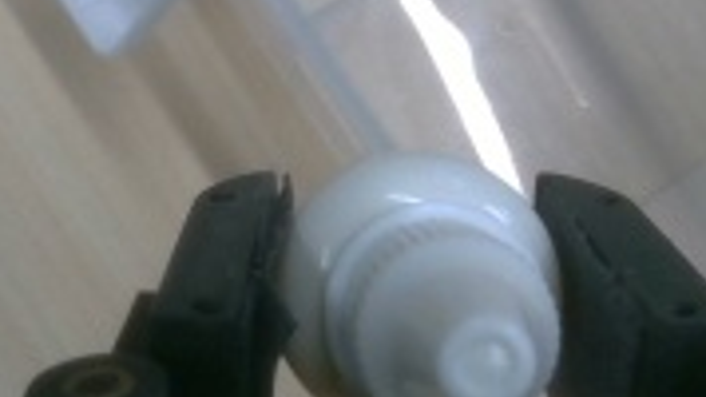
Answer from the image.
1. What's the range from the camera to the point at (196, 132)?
It's 26.3 centimetres away.
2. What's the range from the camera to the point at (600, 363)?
It's 8.3 centimetres away.
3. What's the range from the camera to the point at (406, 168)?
It's 9.1 centimetres away.
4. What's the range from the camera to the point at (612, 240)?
It's 8.9 centimetres away.
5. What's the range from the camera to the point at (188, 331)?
It's 7.4 centimetres away.
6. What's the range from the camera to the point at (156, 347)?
It's 7.4 centimetres away.
